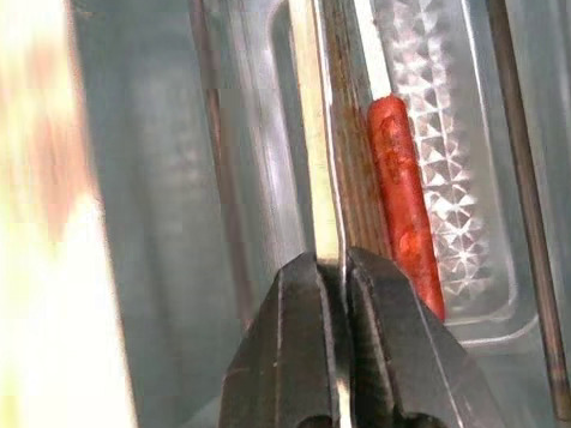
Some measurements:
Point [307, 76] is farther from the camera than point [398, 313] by 2.3 cm.
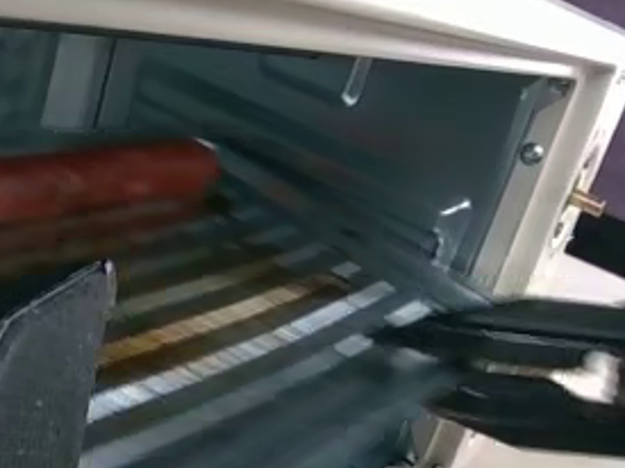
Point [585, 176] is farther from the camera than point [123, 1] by 21.5 cm.
